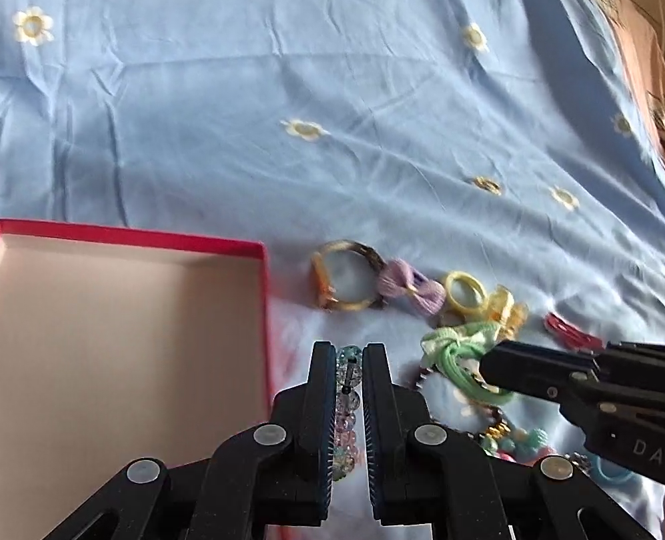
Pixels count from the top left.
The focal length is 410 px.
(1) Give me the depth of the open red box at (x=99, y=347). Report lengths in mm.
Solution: 223
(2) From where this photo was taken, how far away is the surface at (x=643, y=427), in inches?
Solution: 4.0
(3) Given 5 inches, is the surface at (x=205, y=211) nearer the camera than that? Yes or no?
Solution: no
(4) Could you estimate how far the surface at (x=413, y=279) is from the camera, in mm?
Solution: 294
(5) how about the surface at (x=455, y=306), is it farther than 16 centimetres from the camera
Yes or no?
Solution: yes
